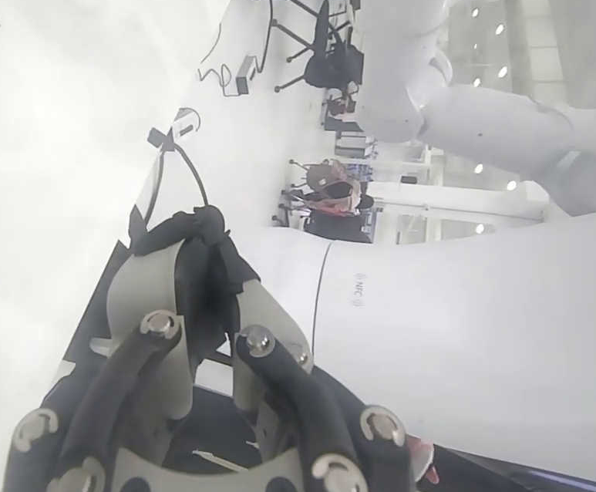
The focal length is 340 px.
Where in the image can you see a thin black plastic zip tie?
[196,178]

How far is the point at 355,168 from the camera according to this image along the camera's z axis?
4.73 metres

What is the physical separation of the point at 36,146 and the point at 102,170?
7.7cm

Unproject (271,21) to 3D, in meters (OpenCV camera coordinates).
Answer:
(-0.243, -1.725, 2.698)

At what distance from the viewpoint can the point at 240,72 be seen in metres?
2.31

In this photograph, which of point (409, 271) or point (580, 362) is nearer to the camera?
point (580, 362)

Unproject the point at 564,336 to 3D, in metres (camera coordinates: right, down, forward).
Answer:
(0.207, 0.074, 0.340)

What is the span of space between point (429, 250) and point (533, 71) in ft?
18.41

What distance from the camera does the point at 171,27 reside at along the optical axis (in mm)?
393

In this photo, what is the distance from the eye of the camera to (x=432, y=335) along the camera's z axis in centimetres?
36.1

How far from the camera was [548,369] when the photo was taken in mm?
335

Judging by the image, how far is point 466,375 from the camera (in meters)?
0.35

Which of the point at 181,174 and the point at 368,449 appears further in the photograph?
the point at 181,174

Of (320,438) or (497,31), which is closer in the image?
(320,438)

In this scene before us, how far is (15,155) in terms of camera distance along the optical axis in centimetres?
21.4

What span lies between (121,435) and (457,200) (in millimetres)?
4775

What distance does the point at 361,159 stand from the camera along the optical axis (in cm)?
488.7

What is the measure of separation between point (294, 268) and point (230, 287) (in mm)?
292
